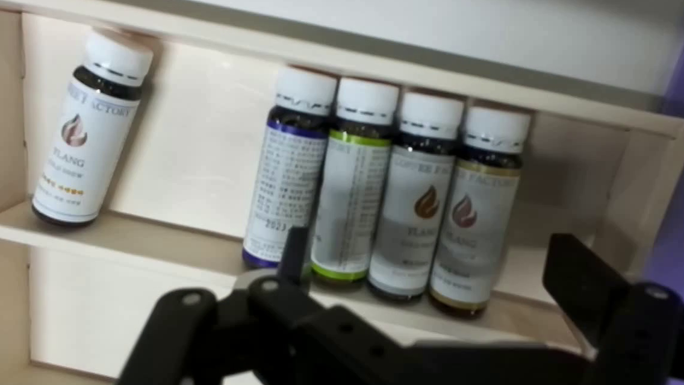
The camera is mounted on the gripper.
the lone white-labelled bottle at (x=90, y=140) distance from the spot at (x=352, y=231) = 108 millimetres
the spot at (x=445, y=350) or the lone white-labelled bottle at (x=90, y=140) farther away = The lone white-labelled bottle at (x=90, y=140)
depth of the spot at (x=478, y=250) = 171 millimetres
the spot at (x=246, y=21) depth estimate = 177 millimetres
